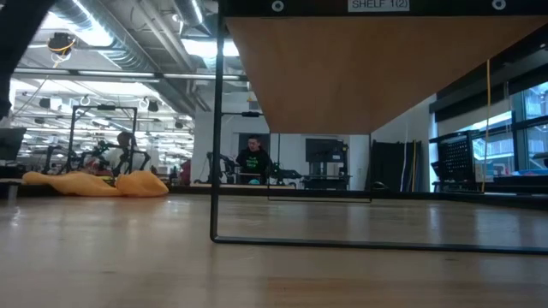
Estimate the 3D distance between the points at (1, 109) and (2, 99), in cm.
1.7
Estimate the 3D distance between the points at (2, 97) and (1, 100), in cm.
0.6
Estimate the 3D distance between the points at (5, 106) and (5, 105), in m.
0.002
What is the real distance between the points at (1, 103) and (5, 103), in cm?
1.3
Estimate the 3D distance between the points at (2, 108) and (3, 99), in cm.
1.5
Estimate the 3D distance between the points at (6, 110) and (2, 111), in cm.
1.1
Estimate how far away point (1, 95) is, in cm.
39.1
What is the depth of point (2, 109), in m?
0.412
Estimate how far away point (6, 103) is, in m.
0.415
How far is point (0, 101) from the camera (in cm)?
39.7
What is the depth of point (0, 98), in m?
0.394
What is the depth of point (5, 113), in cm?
42.2
